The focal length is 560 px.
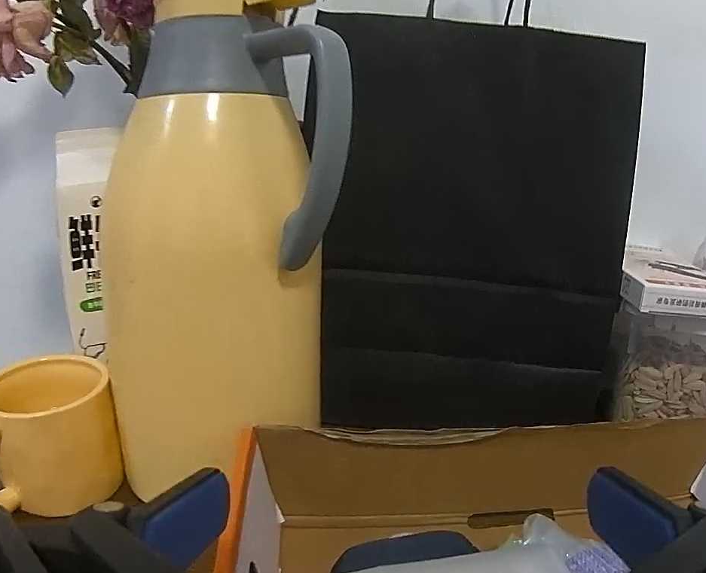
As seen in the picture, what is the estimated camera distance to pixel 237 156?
0.28m

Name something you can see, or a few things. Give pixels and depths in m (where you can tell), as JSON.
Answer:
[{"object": "yellow thermos jug", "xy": [218, 283], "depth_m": 0.289}, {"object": "dark blue case", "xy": [398, 550]}, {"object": "open cardboard box", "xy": [489, 456], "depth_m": 0.311}, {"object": "yellow mug", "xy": [44, 434], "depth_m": 0.294}, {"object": "black paper bag", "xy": [481, 223], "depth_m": 0.413}]

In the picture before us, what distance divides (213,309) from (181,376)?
0.04 m

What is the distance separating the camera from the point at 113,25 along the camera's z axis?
0.39m

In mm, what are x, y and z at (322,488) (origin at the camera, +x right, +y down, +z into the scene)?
(-19, 118, 315)

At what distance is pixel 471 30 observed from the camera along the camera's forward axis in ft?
1.27

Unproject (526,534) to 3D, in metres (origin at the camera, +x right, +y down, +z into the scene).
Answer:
(0.080, 0.116, 0.236)

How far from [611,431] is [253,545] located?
222mm

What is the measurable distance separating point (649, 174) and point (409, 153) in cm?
25.8

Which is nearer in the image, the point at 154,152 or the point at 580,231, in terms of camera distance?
the point at 154,152

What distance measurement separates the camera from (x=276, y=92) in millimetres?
300

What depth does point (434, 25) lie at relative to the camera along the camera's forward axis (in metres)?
0.39

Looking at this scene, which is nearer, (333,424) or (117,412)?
(117,412)

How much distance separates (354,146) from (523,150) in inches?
4.93

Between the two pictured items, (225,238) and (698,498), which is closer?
(225,238)

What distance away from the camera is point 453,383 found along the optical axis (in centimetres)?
43.9

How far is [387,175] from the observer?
41.7cm

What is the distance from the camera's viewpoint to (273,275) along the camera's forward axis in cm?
29.8
